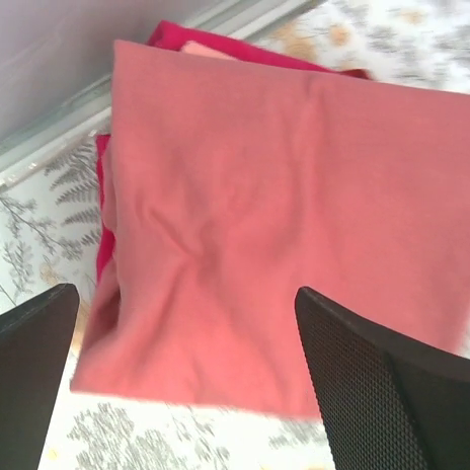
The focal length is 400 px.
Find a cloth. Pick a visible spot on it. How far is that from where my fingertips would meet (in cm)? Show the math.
Where the fingertips would meet: at (182, 294), depth ≈ 14.9 cm
Cloth: at (384, 177), depth ≈ 25.7 cm
Ahead = object depth - fingertip depth = 25.7 - 14.9 = 10.8 cm
Right of the fingertips ≈ 13.0 cm
Down from the fingertips ≈ -6.3 cm
Distance = √(ahead² + right² + down²) = √(10.8² + 13.0² + (-6.3)²) = 18.0 cm
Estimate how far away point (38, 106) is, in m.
0.316
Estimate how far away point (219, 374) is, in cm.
25.7
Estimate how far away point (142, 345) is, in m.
0.248
